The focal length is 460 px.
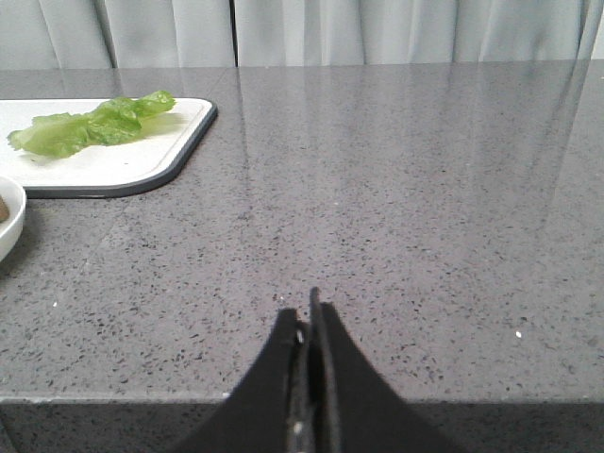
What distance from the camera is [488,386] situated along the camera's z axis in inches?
7.37

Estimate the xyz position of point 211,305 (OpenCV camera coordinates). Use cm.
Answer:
(-4.4, 4.5, 23.4)

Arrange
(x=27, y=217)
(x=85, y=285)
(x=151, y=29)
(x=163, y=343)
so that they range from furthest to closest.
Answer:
(x=151, y=29) > (x=27, y=217) > (x=85, y=285) > (x=163, y=343)

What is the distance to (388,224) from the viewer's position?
30.1 centimetres

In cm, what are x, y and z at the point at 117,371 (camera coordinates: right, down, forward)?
(-7.7, 6.6, 19.8)

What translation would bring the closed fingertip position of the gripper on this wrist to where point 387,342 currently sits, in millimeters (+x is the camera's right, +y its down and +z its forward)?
(37, 25, 93)

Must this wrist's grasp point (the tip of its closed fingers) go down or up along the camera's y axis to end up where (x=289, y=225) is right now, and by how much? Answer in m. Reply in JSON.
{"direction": "up", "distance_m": 0.026}

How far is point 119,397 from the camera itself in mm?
187

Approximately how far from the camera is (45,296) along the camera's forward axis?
24.4 centimetres

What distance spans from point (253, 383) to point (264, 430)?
1.4cm

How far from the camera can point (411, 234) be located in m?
0.289

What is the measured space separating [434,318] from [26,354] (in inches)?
7.33

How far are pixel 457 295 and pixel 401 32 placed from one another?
585 mm

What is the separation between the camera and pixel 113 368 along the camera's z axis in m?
0.200

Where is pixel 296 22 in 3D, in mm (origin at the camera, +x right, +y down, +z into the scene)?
(-4, -294, 711)

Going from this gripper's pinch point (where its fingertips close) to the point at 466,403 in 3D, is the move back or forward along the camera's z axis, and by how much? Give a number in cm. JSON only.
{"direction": "forward", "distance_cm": 6.6}

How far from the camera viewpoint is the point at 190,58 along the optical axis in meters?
0.744

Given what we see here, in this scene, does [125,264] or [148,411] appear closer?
[148,411]

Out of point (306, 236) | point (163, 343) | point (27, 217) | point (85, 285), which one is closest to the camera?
point (163, 343)

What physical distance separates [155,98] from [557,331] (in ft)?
1.321

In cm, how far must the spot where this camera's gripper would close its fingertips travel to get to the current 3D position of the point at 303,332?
1.8

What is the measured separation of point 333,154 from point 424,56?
41.2cm

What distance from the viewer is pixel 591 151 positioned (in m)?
0.399

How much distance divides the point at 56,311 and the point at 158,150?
0.207 metres

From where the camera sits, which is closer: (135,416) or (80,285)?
(135,416)

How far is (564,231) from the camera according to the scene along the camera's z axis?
288 mm
